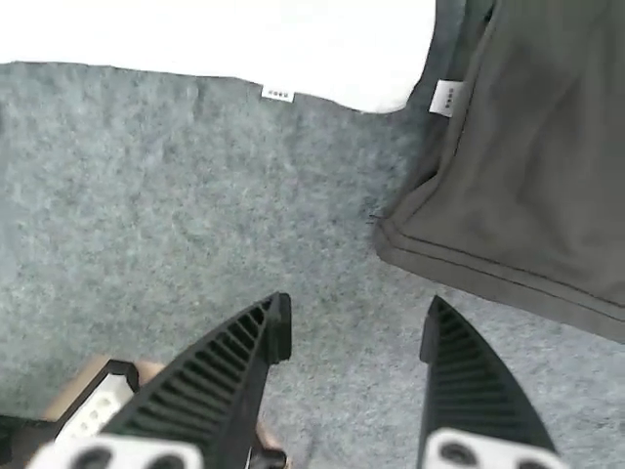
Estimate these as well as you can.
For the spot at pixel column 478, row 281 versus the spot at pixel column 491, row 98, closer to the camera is the spot at pixel column 491, row 98.
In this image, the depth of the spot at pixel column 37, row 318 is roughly 24 cm.
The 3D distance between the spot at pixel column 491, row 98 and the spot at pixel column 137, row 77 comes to 15 cm.
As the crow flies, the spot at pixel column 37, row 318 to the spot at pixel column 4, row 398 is 6 cm.
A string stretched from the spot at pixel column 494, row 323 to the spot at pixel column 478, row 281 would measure 6 cm.
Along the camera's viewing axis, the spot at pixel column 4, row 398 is 26 cm out.
